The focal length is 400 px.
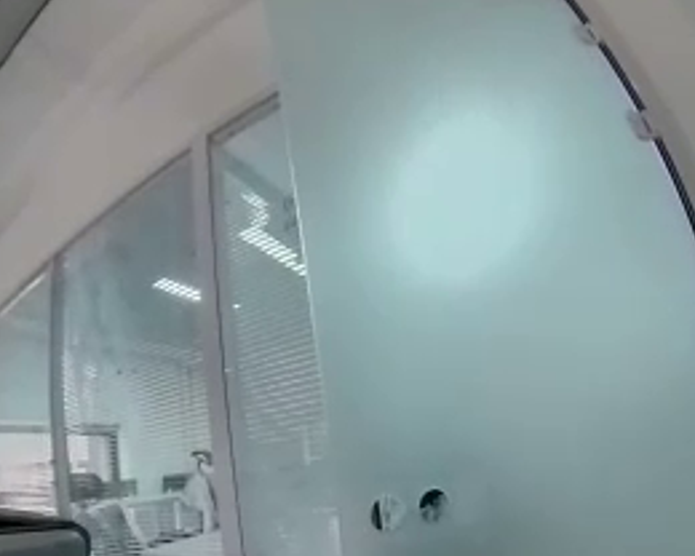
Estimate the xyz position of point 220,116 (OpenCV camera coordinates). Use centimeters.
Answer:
(-45.4, -61.8, 150.0)

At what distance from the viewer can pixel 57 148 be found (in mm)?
2177

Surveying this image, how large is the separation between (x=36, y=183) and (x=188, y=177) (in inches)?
61.07

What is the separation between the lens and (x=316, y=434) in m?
0.97

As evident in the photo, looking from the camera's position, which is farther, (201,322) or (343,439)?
(201,322)

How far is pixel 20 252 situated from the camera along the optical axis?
2.08 meters

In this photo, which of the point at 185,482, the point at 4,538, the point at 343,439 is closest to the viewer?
the point at 4,538

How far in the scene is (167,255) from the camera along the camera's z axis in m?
1.41

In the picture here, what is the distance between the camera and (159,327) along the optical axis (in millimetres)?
1331

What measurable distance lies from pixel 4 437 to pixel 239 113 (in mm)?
2167

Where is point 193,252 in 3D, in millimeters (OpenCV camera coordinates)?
(-515, -102, 1345)

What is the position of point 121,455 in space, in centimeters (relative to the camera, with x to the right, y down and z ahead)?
(-84.8, 62.2, 125.8)

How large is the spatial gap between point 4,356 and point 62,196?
1022 millimetres

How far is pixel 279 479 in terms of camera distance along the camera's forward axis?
3.186 feet

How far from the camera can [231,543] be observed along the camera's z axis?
3.107 feet

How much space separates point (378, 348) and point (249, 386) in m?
0.72

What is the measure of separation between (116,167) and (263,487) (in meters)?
1.58

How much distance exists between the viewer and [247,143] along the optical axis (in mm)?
1397

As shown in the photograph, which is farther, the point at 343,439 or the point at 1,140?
the point at 1,140

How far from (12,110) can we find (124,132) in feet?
4.53

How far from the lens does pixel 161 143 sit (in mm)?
1624

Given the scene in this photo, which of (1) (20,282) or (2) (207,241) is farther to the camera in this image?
(1) (20,282)

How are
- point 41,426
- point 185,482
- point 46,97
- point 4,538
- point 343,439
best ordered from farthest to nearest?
point 46,97 > point 41,426 > point 185,482 > point 343,439 > point 4,538
